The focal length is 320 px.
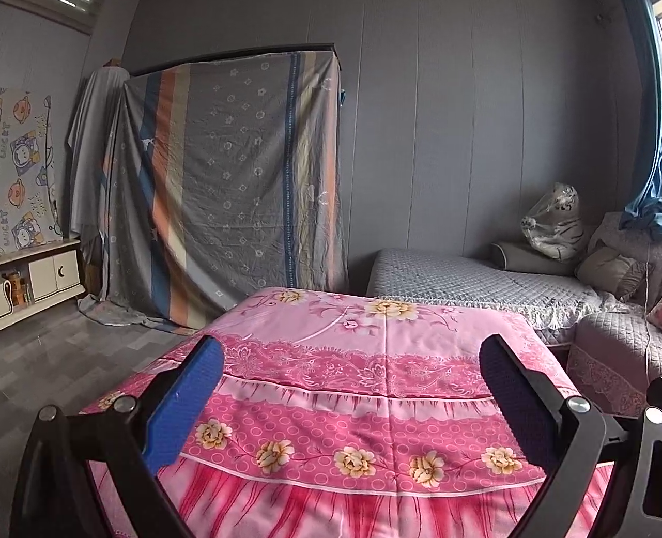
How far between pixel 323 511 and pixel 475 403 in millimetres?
279

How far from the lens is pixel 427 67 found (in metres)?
1.780

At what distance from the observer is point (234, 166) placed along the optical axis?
1599 mm

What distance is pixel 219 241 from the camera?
5.576 feet

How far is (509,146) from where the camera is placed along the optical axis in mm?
1830

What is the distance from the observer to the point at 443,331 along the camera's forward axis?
0.640 meters

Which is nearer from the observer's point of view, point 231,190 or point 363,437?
point 363,437

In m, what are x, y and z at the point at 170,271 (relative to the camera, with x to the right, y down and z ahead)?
(-0.982, 0.026, 1.773)

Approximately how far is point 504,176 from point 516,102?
22.40 inches

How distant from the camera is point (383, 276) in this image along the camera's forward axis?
148.9cm

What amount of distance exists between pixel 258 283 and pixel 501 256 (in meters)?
1.471

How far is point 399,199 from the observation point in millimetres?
2034

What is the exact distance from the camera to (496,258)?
6.074ft

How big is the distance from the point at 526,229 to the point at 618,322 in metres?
0.963

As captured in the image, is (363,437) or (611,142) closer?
(363,437)

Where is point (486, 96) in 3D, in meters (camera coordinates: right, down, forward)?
(1.064, -1.180, 1.767)

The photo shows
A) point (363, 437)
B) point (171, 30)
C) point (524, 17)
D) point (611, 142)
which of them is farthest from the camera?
point (171, 30)

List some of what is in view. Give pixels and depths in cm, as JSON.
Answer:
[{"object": "cloth-covered wardrobe", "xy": [230, 184], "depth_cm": 162.4}]
